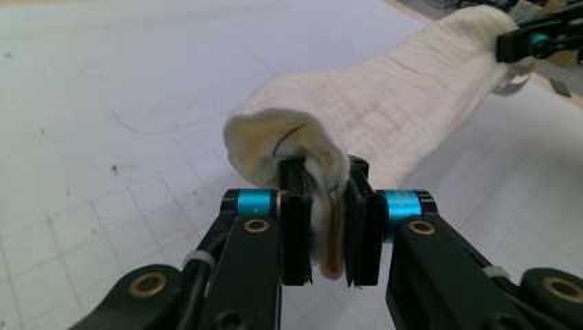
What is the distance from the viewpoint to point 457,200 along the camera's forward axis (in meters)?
0.223

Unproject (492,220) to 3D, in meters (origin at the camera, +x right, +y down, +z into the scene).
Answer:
(0.147, 0.041, 0.216)

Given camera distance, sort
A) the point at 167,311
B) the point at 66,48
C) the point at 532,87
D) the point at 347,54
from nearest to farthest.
the point at 167,311
the point at 66,48
the point at 347,54
the point at 532,87

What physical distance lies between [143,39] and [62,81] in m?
0.092

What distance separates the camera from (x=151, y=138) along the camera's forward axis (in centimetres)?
20.7

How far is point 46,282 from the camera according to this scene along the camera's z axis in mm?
137

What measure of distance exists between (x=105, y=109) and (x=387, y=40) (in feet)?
1.142

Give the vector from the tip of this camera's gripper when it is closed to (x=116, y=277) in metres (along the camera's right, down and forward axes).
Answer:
(-0.095, 0.047, 0.030)

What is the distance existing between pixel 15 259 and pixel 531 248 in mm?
305

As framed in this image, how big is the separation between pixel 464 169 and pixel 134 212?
0.248 m

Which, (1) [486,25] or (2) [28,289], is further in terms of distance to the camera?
(1) [486,25]

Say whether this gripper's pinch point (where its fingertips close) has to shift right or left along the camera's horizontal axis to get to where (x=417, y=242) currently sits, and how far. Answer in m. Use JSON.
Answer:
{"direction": "right", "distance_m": 0.018}

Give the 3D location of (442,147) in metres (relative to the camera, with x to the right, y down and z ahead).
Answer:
(0.133, -0.015, 0.263)

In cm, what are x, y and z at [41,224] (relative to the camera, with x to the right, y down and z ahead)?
(-13.0, 3.1, 15.4)

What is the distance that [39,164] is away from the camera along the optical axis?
0.177 metres

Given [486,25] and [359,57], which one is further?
[359,57]

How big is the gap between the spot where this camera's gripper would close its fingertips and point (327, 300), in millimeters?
77

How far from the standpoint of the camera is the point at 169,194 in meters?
0.180

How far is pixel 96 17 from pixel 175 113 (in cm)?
17.3

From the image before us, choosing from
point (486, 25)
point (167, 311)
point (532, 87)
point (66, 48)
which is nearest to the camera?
point (167, 311)

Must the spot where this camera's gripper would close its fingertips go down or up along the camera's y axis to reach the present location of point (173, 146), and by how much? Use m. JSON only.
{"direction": "up", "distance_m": 0.020}

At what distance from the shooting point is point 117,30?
29.2 cm

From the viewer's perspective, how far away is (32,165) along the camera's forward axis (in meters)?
0.176

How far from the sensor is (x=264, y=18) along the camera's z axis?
0.375 m

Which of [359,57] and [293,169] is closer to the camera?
[293,169]

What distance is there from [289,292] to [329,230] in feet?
0.261

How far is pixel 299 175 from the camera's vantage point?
93 millimetres
